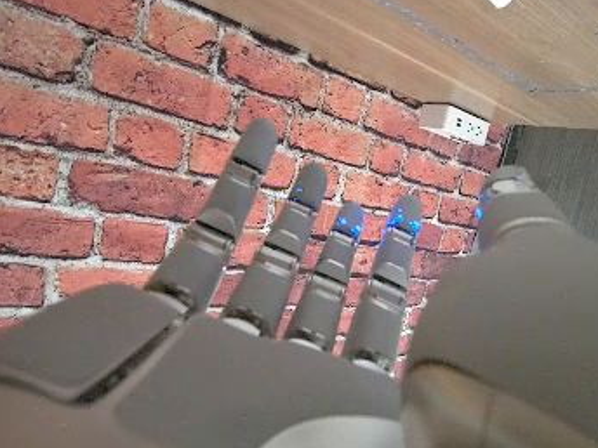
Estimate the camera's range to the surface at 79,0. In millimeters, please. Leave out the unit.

497

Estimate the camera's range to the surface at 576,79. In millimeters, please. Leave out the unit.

420

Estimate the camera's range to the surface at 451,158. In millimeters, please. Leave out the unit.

879

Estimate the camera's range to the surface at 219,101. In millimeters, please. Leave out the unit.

599

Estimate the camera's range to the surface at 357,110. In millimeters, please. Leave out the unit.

722

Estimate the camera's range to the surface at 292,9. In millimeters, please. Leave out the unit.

467

